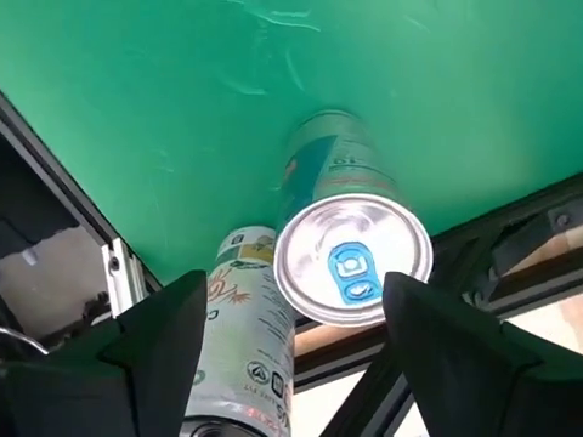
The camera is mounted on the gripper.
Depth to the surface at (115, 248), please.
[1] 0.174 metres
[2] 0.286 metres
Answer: 2
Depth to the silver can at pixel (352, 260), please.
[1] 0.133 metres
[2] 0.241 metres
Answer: 1
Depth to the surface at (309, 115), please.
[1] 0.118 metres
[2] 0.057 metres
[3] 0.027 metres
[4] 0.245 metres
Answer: 4
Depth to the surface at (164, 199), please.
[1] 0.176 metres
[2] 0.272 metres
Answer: 2
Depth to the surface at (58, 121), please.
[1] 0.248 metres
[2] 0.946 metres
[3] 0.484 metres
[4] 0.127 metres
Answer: 1
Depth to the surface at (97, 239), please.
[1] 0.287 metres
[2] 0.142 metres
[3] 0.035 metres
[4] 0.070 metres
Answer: 1
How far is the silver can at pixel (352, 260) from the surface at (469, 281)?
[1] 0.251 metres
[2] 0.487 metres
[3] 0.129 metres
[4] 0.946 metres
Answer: 3
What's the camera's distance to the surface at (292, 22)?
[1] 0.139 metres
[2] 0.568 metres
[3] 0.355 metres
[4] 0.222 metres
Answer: 4
